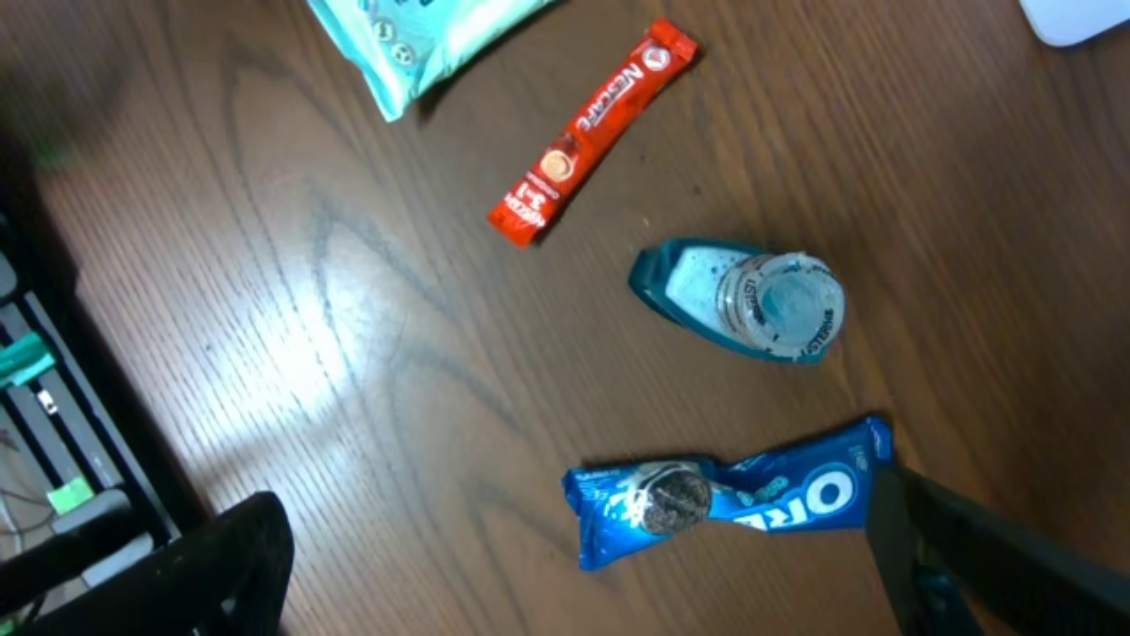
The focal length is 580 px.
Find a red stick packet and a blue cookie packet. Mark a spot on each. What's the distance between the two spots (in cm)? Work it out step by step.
Red stick packet: pixel (535, 200), depth ≈ 32.8 cm
Blue cookie packet: pixel (795, 488), depth ≈ 31.1 cm
Difference in the image plane ≈ 21.4 cm
Depth difference = 32.8 - 31.1 = 1.7 cm
Distance = √(difference in the image plane² + depth difference²) = √(21.4² + 1.7²) = 21.5 cm
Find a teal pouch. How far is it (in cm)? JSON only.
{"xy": [410, 41], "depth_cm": 31.0}
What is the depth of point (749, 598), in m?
0.35
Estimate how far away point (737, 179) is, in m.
0.34
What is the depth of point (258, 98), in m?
0.34
